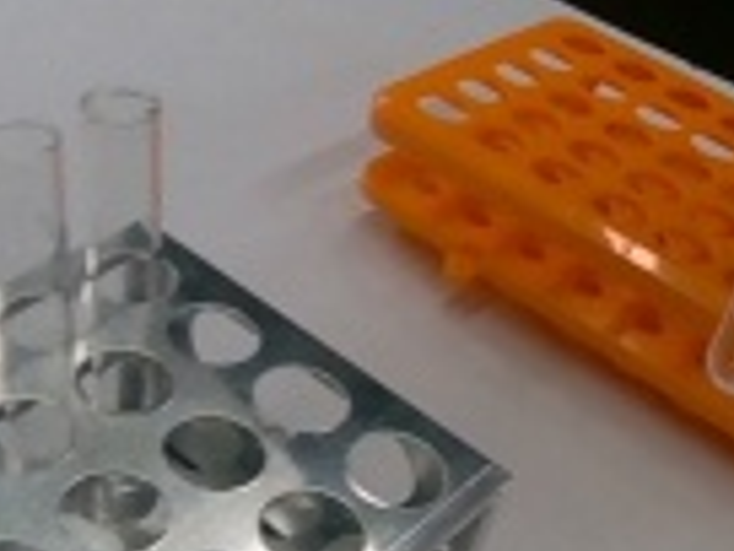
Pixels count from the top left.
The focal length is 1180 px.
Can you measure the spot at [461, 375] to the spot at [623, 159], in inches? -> 3.5 inches
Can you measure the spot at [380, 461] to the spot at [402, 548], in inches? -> 0.9 inches
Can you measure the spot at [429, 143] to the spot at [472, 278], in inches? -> 1.7 inches
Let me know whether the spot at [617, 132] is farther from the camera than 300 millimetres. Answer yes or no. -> yes
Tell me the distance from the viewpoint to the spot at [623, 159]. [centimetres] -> 38.1 centimetres
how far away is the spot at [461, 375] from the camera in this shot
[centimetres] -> 35.5 centimetres
